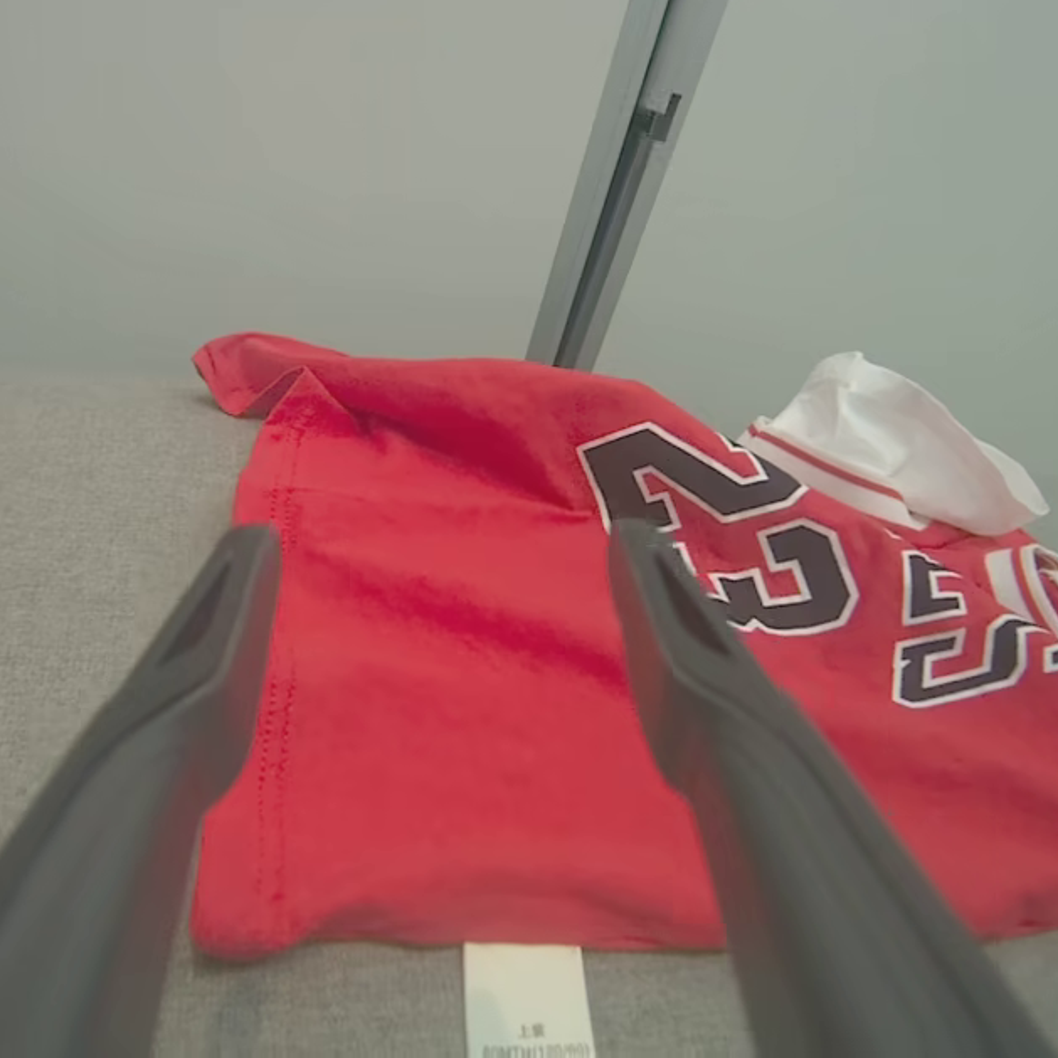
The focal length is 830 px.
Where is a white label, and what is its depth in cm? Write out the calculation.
Pixel: (529, 1013)
Endpoints: (465, 1000), (587, 1000)
Size in the image = 587 - 465 = 122 px
True size ~ 2.6 cm
Depth = focal length * true size / size in the image = 830 * 2.6 / 122 = 17.7 cm
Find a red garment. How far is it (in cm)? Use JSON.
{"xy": [453, 811], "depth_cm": 19.4}
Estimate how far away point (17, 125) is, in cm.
53.0
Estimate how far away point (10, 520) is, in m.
0.253
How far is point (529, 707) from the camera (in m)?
0.229
